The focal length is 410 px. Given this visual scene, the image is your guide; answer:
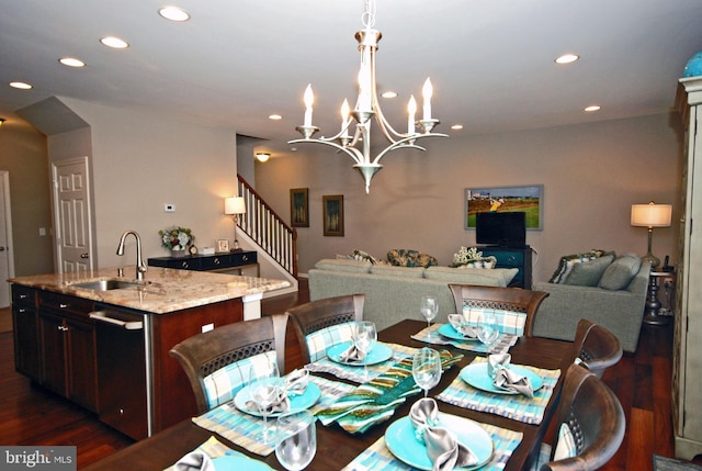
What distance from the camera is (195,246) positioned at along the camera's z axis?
227 inches

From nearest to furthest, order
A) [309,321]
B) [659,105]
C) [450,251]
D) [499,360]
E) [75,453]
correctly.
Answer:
1. [499,360]
2. [309,321]
3. [75,453]
4. [659,105]
5. [450,251]

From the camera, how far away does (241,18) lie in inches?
102

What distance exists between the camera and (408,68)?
11.3ft

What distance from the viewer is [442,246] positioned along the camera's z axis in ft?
23.3

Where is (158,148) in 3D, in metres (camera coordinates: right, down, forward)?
(-2.49, -1.12, 5.32)

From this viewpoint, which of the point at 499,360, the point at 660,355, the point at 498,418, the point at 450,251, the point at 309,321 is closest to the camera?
the point at 498,418

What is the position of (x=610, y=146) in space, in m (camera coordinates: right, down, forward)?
(3.56, -1.22, 5.64)

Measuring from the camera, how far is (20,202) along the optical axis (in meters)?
6.16

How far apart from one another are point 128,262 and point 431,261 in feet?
12.0

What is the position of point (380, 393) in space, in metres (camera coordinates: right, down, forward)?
(0.09, 0.51, 1.32)

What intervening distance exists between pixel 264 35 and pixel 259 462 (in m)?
2.69

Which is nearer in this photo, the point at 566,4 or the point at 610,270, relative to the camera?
the point at 566,4

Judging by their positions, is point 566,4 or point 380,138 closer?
point 566,4

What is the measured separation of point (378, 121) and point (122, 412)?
218 cm

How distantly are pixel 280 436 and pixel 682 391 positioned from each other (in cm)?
239

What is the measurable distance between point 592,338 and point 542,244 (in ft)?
16.7

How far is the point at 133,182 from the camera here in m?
5.09

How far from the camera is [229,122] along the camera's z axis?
5547 mm

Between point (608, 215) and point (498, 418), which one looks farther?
point (608, 215)

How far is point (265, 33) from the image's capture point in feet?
9.18

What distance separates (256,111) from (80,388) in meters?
3.40

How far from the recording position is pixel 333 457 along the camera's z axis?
1.01 meters
